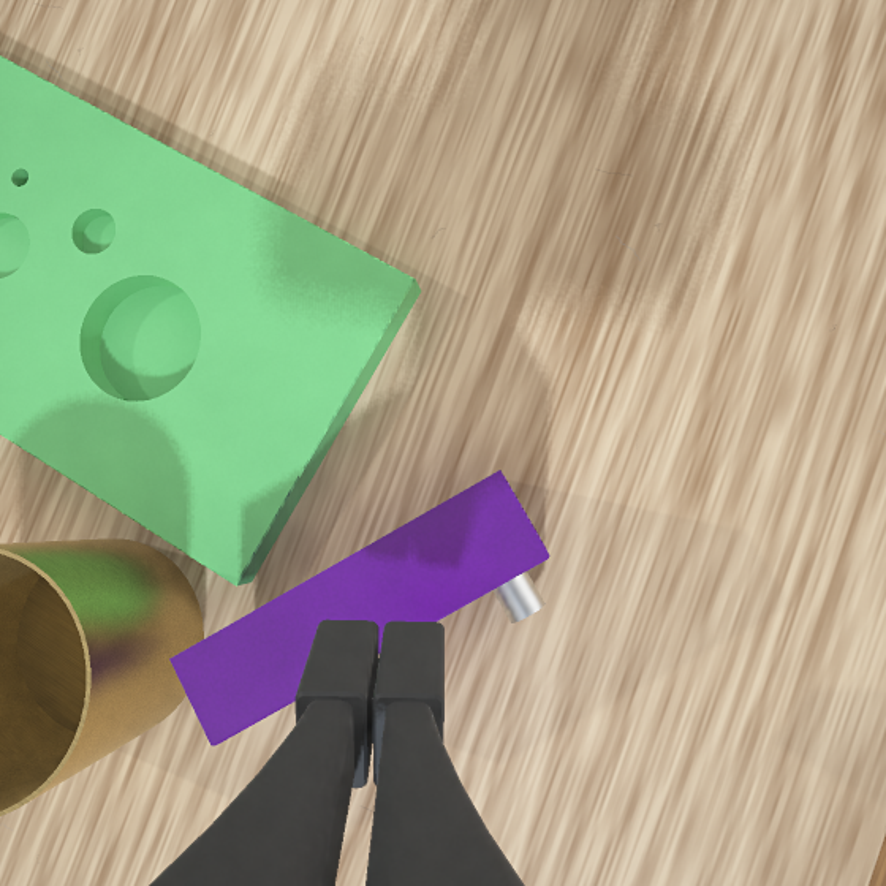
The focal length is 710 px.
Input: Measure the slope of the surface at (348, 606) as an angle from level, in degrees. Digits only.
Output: 0
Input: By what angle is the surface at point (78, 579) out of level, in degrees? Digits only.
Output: 89
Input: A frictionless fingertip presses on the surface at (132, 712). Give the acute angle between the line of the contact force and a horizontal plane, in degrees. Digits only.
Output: 1
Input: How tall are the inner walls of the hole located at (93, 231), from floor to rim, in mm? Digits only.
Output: 6
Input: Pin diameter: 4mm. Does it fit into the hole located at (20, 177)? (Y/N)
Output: Y
